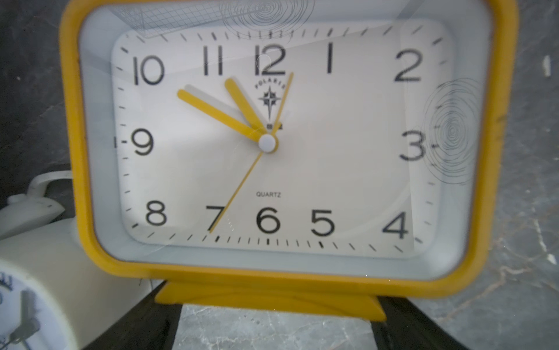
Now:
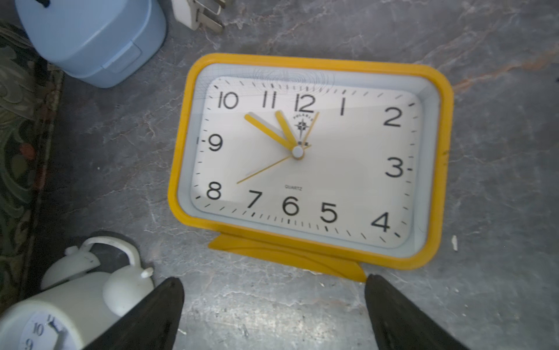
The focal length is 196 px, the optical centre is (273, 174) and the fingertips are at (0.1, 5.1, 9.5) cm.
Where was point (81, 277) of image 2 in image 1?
[40, 227]
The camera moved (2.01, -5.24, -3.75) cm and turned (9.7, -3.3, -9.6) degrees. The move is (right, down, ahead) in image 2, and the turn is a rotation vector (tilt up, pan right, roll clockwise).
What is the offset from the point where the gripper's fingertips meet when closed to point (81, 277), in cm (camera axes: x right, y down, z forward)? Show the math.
In image 1: (40, 227)
Lens distortion: small
Corrected for the turn = (40, 227) rotated by (-9.7, 3.3, 9.6) degrees = (49, 221)
Parallax in y = 221 - 277 = -56 px
Pixels from centre = 221 - 174 = 47 px
Depth = (focal length × move down - pixels from centre × move ahead) / parallax = (196 × (-5.24) - 47 × (-3.75)) / (-56) = (-1027.04 - (-176.25)) / (-56) = -850.79 / (-56) = 15.2 cm
Right of the camera ≈ -15.0 cm
Down from the camera ≈ 7.5 cm
From the fingertips = (right, down, depth) - fingertips = (-15.0, 7.5, 15.2) - (0.1, 5.1, 9.5) = (-15.1, 2.4, 5.7) cm
Would the fingertips close on that exact spot? no
